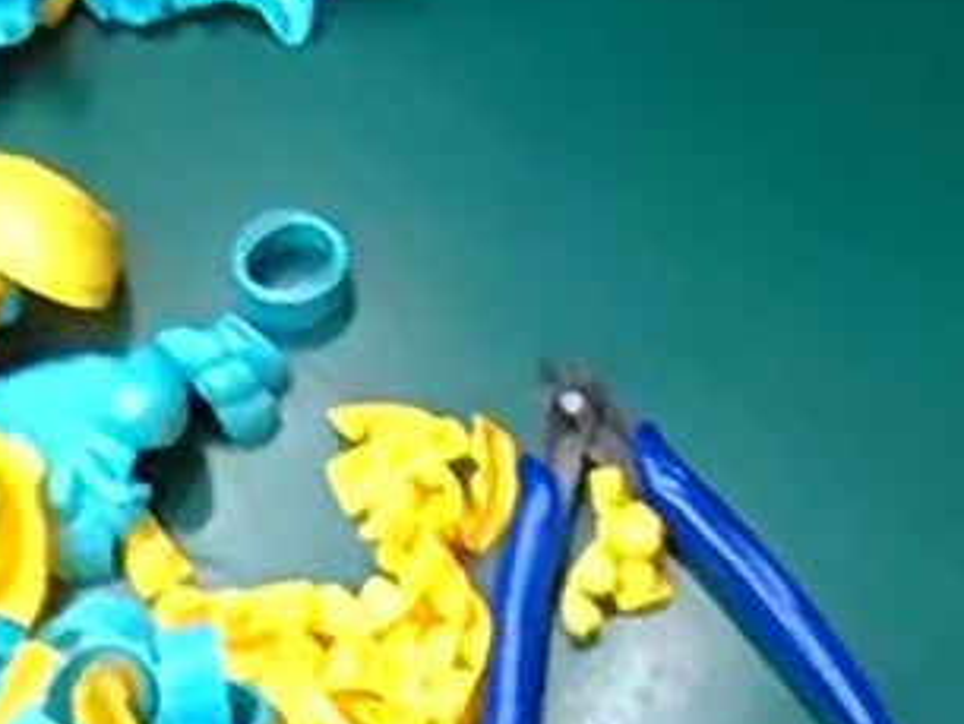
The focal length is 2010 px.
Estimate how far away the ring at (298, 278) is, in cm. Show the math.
Edges: (289, 208), (289, 348)
True span ≈ 3.1 cm
Apparent span = 348 - 208 = 140 px
Distance = focal length × true span / apparent span = 2010 × 3.1 / 140 = 44.5 cm
